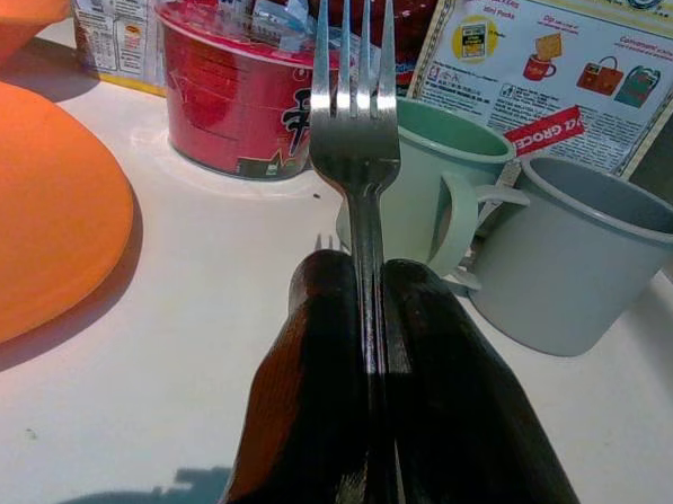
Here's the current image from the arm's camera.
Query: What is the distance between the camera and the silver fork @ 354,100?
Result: 13.6 cm
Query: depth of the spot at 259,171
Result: 31.1 cm
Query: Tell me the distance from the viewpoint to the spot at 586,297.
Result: 22.1 cm
